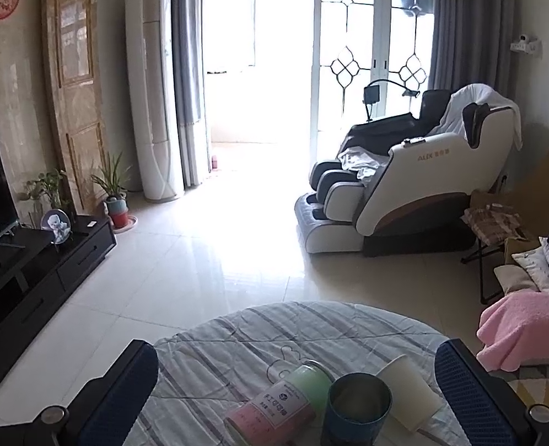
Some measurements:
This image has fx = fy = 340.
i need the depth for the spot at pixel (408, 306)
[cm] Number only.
153.9
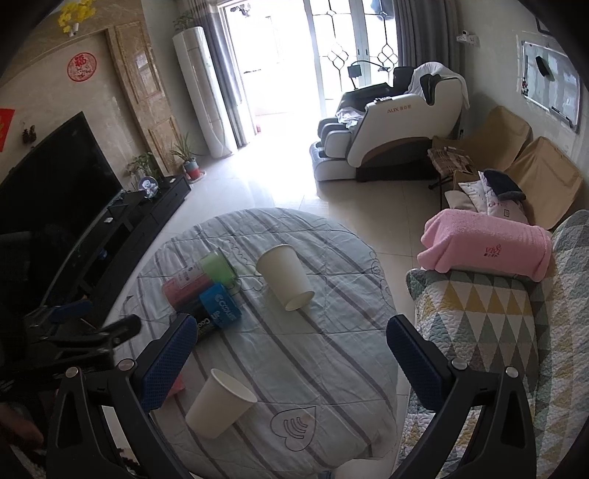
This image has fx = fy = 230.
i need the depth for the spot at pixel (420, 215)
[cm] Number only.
139.7
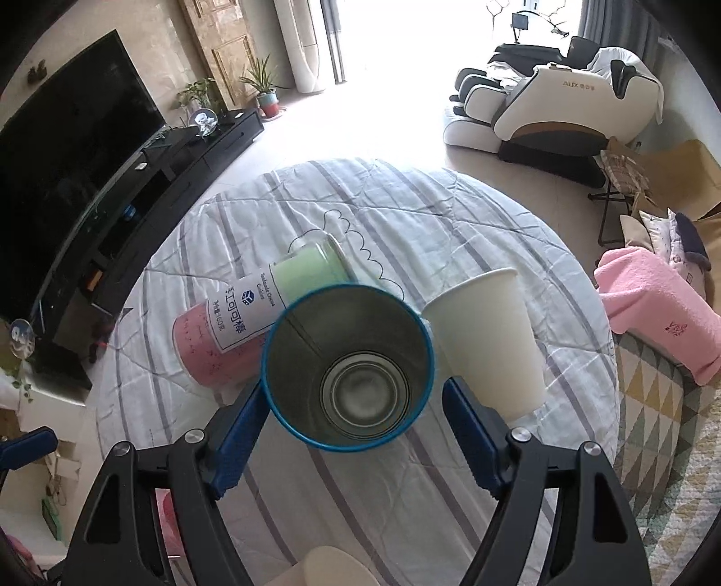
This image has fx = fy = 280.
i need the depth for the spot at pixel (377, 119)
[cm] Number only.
153.5
